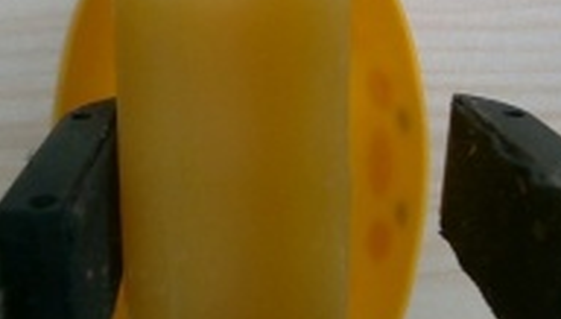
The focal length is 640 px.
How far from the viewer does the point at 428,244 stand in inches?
7.94

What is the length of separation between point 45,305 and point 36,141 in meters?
0.11

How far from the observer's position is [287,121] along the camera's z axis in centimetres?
7.7

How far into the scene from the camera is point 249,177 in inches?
3.11

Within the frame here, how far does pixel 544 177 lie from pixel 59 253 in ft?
0.19

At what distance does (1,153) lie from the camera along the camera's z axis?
168 mm

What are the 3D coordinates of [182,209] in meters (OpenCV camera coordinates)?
(-0.013, 0.006, 0.081)

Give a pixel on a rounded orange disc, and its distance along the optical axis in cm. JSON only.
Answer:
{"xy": [381, 153], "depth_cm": 14.8}

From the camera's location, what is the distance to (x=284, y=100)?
7.6 centimetres

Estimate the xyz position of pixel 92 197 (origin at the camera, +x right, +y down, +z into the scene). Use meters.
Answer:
(-0.023, 0.005, 0.077)

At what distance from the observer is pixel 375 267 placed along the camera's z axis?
5.94 inches

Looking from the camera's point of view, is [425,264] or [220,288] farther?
[425,264]

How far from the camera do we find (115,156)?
0.09 meters

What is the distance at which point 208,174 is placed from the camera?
3.11 inches

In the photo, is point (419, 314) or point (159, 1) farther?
point (419, 314)

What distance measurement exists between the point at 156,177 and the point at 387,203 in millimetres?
80

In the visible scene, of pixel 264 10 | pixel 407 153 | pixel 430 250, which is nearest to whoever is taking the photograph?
pixel 264 10
